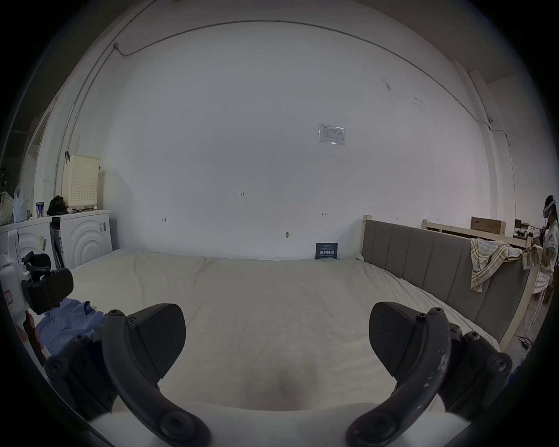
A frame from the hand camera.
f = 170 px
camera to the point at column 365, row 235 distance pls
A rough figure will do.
1.11 meters.
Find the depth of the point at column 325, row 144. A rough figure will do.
1.14 meters.
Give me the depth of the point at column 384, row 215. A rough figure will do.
1.24 meters.
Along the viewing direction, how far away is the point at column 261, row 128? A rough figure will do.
1.09 meters.
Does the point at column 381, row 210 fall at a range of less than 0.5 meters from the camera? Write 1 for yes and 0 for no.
0
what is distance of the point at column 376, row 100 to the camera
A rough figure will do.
1.12 meters.
